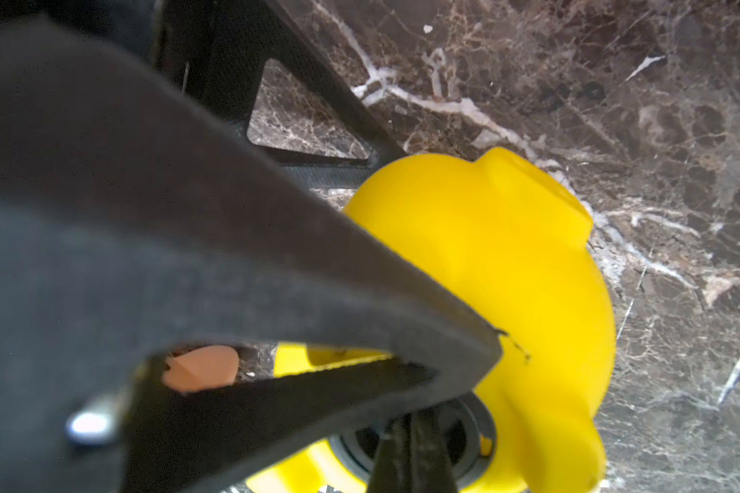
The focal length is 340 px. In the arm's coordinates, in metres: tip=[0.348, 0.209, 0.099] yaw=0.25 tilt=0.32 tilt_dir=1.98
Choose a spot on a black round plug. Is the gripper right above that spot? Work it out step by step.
Black round plug: pixel (474, 432)
Where the gripper would land: (421, 305)
Offset right in the image ≈ 0.016 m
Offset up in the image ≈ 0.005 m, after correcting for the viewing angle (in raw pixels, the point is below the landing spot)
Image right, in the arm's axes = (cos(yaw), sin(yaw)) = (cos(0.25), sin(0.25)) = (0.969, 0.247)
Image up, in the arm's axes = (-sin(yaw), cos(yaw)) = (-0.247, 0.969)
Move = offset right * image right + offset up * image up = 0.016 * (0.969, 0.247) + 0.005 * (-0.247, 0.969) = (0.014, 0.009) m
Goal = tip + move = (0.348, 0.209) + (0.014, 0.009) = (0.362, 0.218) m
Length of the move = sqrt(0.014^2 + 0.009^2) = 0.017 m
Lined up (within 0.02 m)? 0.017 < 0.02, so yes
